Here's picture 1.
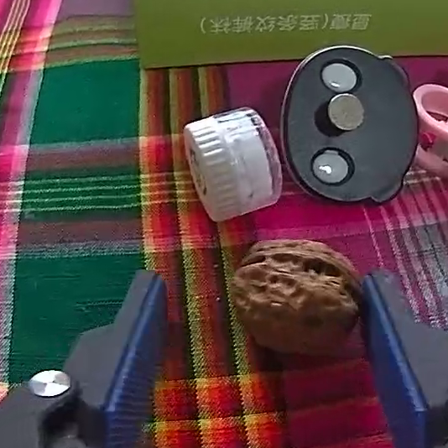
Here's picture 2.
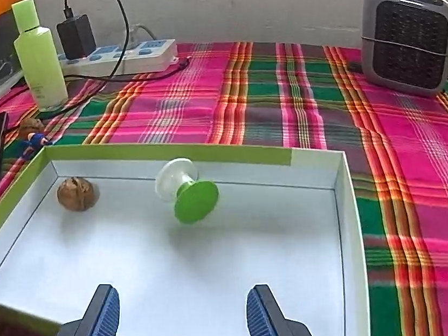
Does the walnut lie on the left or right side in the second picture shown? left
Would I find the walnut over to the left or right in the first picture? right
